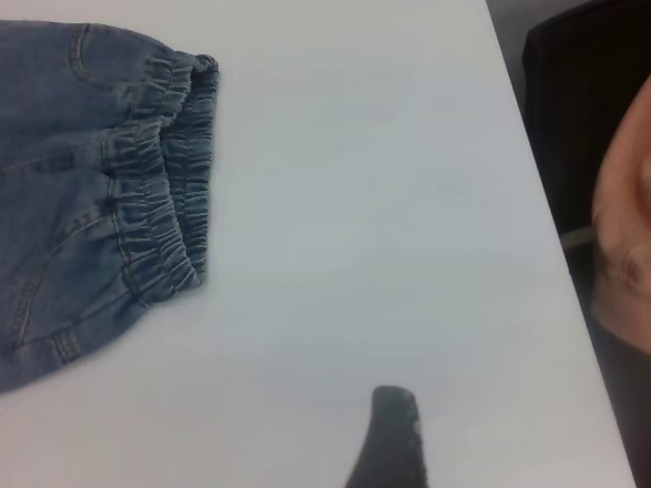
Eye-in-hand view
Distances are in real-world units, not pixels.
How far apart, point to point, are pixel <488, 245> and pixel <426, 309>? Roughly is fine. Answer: They're about 7 centimetres apart.
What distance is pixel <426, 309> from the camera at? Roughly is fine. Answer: 45 centimetres, roughly.
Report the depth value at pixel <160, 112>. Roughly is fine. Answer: The depth is 55 centimetres.
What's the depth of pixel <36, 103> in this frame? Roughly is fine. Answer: That's 55 centimetres.
